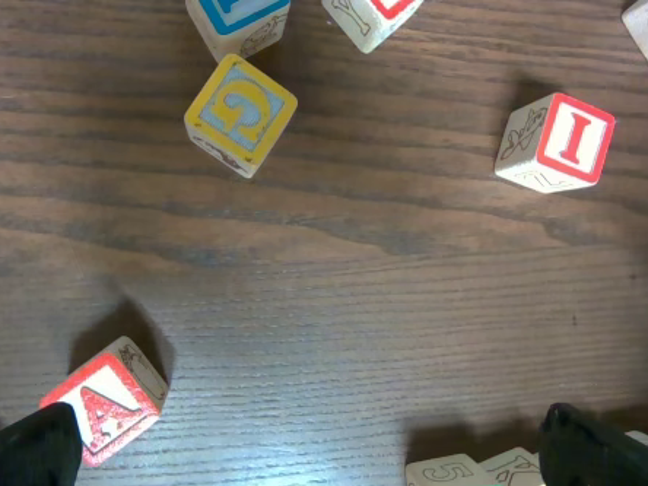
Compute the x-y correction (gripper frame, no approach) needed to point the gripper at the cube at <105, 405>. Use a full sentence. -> In gripper coordinates, pointing the fingers straight at the cube at <105, 405> calls for a shift of 2.7 in left and 1.7 in down.
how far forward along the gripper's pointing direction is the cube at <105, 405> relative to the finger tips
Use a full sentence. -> Along the tool axis, the cube at <105, 405> sits beyond the tool tip by 2.1 in.
